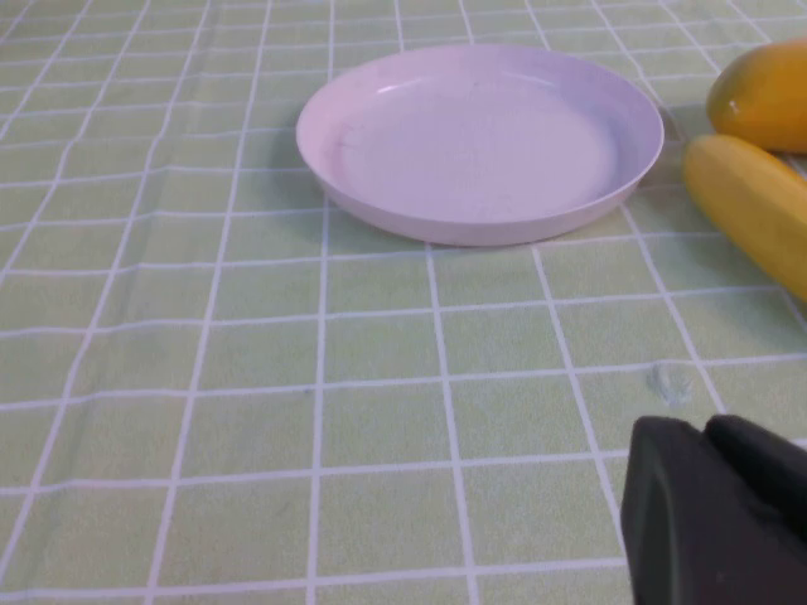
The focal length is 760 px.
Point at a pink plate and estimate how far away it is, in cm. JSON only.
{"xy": [479, 138], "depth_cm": 42.0}
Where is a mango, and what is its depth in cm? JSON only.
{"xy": [764, 96], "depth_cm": 36.7}
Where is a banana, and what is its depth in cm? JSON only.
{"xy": [755, 201], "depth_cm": 31.8}
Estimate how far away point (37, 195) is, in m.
0.40
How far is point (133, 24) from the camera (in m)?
0.58
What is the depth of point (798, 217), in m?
0.30
